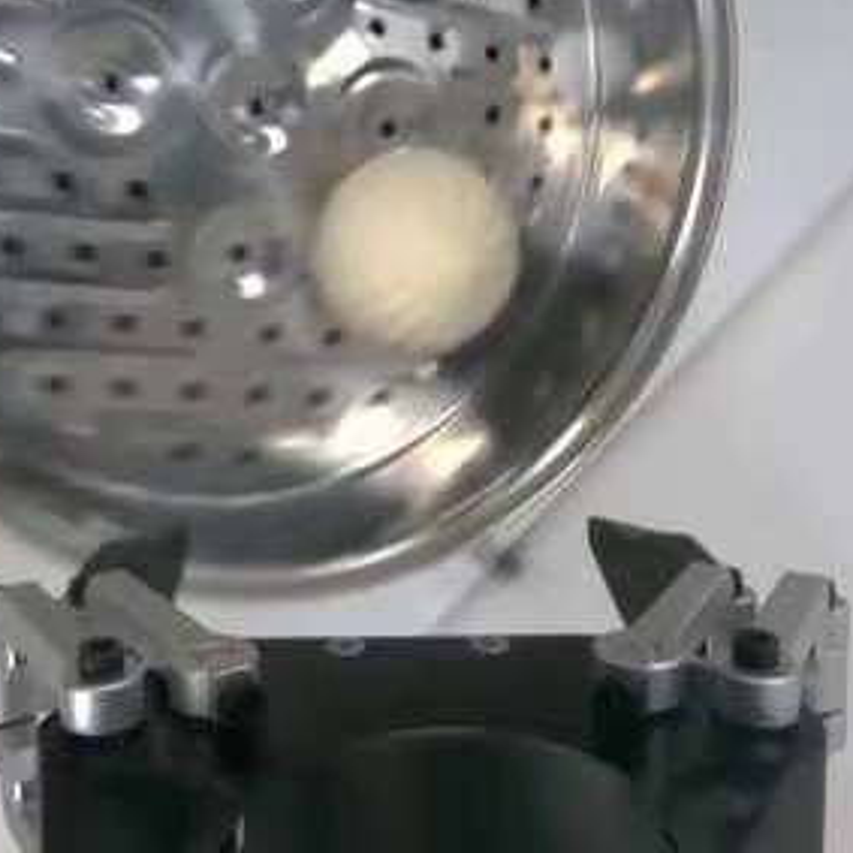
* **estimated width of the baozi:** 7 centimetres
